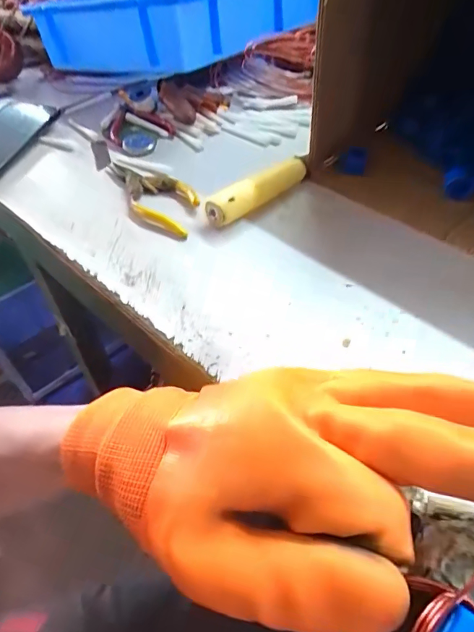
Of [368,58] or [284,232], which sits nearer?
[368,58]

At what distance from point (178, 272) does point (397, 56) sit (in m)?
0.25

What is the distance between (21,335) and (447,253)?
102.2 centimetres

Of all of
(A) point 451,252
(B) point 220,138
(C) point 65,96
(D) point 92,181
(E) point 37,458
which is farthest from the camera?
(C) point 65,96

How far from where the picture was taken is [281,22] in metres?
0.74

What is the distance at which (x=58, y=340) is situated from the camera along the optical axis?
1071mm

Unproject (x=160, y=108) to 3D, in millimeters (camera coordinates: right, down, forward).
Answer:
(-111, -297, 614)

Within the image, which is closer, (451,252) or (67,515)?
(451,252)

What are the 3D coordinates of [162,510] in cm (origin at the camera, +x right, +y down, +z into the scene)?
(-2.8, 7.2, 15.9)

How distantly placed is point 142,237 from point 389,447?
312 mm

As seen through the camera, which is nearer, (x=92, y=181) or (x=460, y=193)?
(x=460, y=193)

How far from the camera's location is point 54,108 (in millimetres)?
641

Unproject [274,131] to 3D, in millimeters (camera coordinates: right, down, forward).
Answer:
(49, -239, 553)

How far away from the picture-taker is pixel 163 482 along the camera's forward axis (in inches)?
6.48

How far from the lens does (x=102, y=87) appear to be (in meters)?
0.72

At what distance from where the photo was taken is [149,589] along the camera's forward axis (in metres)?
0.43

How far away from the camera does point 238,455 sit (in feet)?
0.50

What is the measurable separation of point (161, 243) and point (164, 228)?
2.2 centimetres

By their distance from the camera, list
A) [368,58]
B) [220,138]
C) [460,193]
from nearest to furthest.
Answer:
[368,58] → [460,193] → [220,138]

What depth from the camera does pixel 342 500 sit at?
0.456ft

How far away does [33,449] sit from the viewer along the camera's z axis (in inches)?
9.26

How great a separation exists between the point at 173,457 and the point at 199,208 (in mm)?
301

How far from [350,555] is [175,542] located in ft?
0.20
